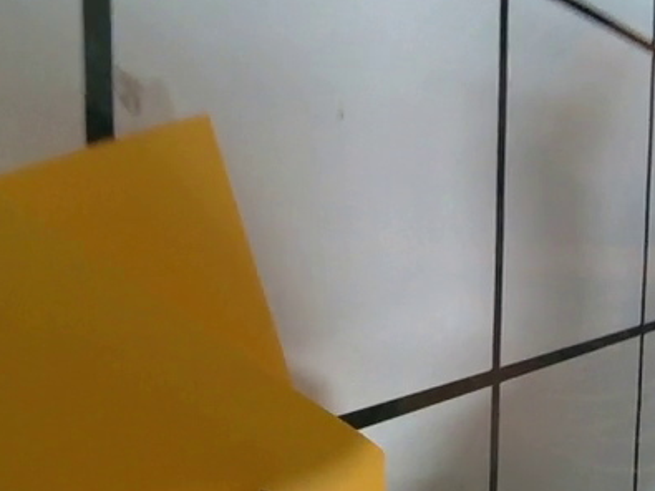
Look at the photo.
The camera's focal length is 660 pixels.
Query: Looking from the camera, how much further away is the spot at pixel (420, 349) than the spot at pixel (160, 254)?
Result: 4.3cm
